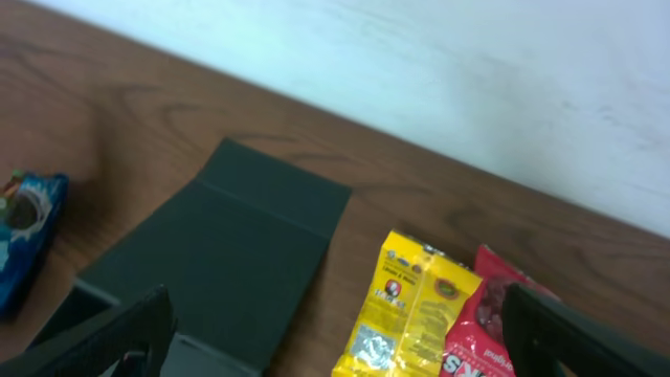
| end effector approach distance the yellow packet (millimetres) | 226 |
